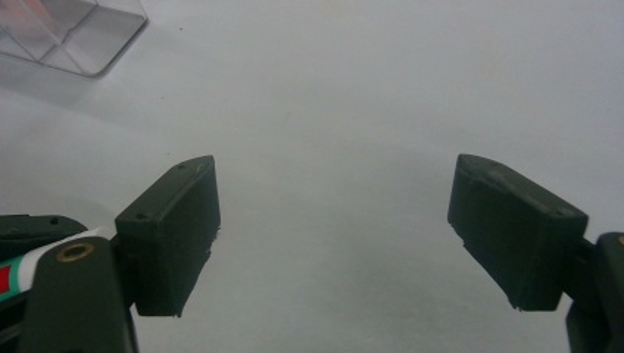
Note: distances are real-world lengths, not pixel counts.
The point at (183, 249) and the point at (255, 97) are 0.119 meters apart.
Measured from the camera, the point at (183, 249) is 0.078 meters away.
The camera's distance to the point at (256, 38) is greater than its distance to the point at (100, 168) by 0.041 meters.
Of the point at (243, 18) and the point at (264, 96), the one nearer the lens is the point at (264, 96).
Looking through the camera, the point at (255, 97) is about 0.180 meters away.
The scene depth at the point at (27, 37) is 0.200 meters.
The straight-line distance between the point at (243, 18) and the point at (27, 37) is 0.135 meters.
